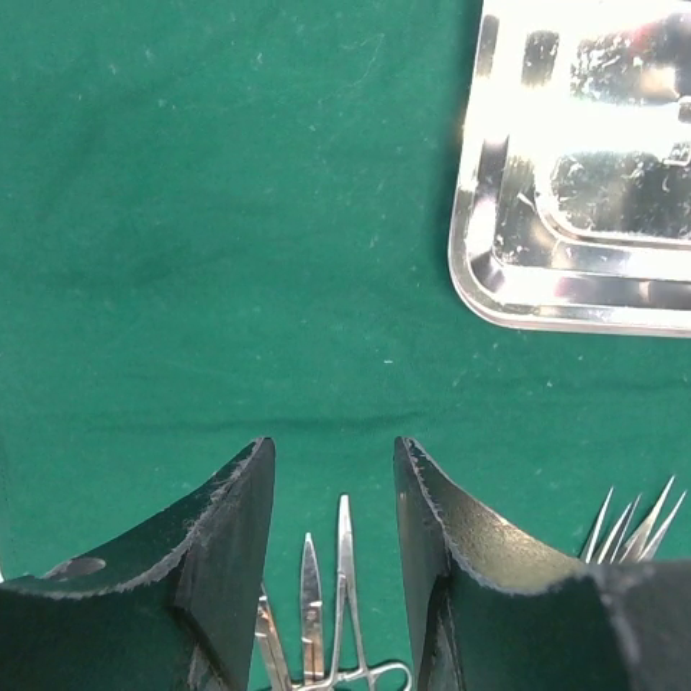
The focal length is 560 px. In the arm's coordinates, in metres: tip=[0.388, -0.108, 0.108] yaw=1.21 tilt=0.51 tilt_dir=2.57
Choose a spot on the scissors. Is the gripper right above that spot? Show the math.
Scissors: pixel (346, 531)
Spot straight below the gripper: (318, 334)
Gap right in the image ≈ 0.012 m
Gap up in the image ≈ -0.101 m
Image right, in the arm's axes = (cos(yaw), sin(yaw)) = (cos(1.21), sin(1.21)) = (0.353, 0.936)
Image up, in the arm's axes = (-sin(yaw), cos(yaw)) = (-0.936, 0.353)
Move = gap right × image right + gap up × image up = 0.012 × (0.353, 0.936) + (-0.101) × (-0.936, 0.353) = (0.099, -0.024) m
New position = tip + move = (0.388, -0.108) + (0.099, -0.024) = (0.487, -0.132) m
Length of the move = √(0.099² + (-0.024)²) = 0.102 m
Lined up (within 0.02 m)? 0.102 ≥ 0.02, so no
